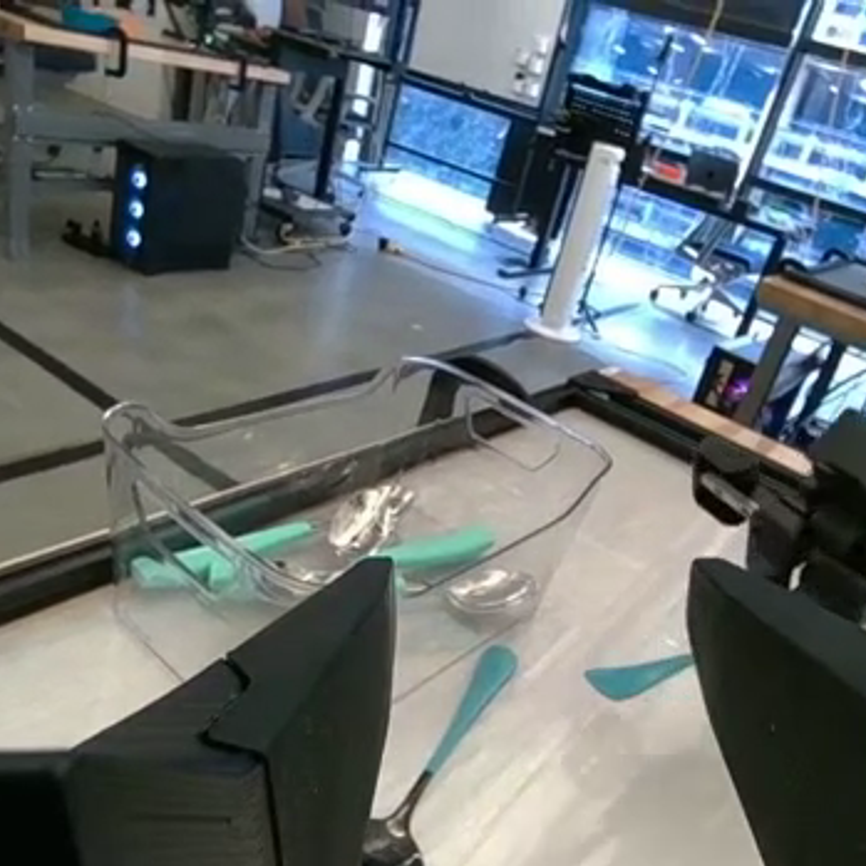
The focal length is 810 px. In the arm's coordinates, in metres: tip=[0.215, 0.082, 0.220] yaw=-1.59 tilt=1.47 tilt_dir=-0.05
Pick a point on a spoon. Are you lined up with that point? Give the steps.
Spoon: at (393, 857)
Where the gripper would land if lowered straight down: below the picture
Offset right in the picture ≈ 0.021 m
Offset up in the picture ≈ 0.126 m
Picture right, in the arm's axes = (cos(yaw), sin(yaw)) = (cos(-1.59), sin(-1.59)) = (-0.019, -1.000)
Picture up, in the arm's axes = (-sin(yaw), cos(yaw)) = (1.000, -0.019)
Move = offset right × picture right + offset up × picture up = 0.021 × (-0.019, -1.000) + 0.126 × (1.000, -0.019) = (0.126, -0.023) m
Goal = tip + move = (0.215, 0.082) + (0.126, -0.023) = (0.341, 0.059) m
Distance to move = √(0.126² + (-0.023)²) = 0.128 m
Lined up (within 0.02 m)? 0.128 ≥ 0.02, so no
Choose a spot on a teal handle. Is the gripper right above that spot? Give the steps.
Teal handle: at (497, 661)
Where the gripper would land if lowered straight down: below the picture
Offset right in the picture ≈ 0.072 m
Offset up in the picture ≈ 0.272 m
Picture right, in the arm's axes = (cos(yaw), sin(yaw)) = (cos(-1.59), sin(-1.59)) = (-0.019, -1.000)
Picture up, in the arm's axes = (-sin(yaw), cos(yaw)) = (1.000, -0.019)
Move = offset right × picture right + offset up × picture up = 0.072 × (-0.019, -1.000) + 0.272 × (1.000, -0.019) = (0.271, -0.077) m
Goal = tip + move = (0.215, 0.082) + (0.271, -0.077) = (0.486, 0.005) m
Distance to move = √(0.271² + (-0.077)²) = 0.282 m
Lined up (within 0.02 m)? 0.282 ≥ 0.02, so no
